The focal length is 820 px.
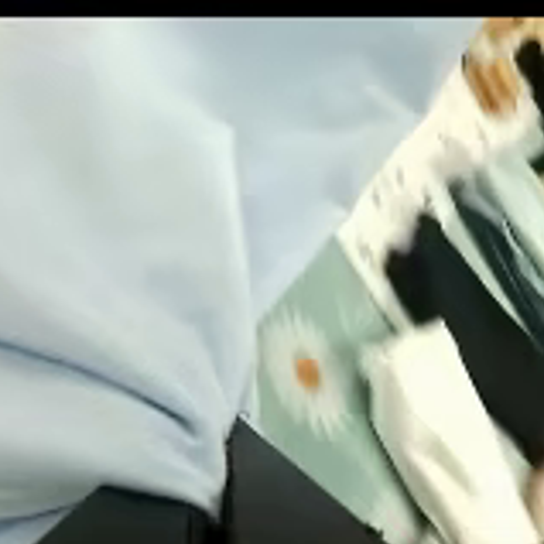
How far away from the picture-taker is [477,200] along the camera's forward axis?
1.251 meters

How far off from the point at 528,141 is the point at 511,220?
27.5 centimetres

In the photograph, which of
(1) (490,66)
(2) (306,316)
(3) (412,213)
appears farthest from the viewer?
(1) (490,66)

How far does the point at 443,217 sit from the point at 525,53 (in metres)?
0.612

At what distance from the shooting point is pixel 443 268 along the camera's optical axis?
1058 millimetres

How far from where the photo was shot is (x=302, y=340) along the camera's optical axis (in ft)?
2.684

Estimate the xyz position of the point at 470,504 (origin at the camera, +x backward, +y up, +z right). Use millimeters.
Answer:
(-842, -238, 203)

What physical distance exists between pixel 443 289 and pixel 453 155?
293 millimetres

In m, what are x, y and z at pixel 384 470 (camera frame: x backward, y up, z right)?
(-0.823, -0.199, 0.113)

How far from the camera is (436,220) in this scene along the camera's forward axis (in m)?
1.110

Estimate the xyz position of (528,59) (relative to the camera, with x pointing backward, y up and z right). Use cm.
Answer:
(-159.7, 39.7, 48.0)

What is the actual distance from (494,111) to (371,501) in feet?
2.788

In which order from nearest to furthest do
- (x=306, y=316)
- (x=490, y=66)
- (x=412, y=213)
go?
(x=306, y=316), (x=412, y=213), (x=490, y=66)

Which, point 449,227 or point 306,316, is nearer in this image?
point 306,316

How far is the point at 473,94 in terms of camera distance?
4.542 ft

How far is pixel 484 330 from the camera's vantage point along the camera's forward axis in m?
1.067

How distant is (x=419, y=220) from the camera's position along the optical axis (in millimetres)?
1088

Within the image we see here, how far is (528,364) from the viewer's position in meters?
1.122

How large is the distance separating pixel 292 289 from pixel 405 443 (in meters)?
0.193

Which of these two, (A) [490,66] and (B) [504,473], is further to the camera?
(A) [490,66]

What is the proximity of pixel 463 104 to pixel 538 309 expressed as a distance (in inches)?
13.71

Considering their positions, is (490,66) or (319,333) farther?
(490,66)

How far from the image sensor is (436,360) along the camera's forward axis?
2.940 ft
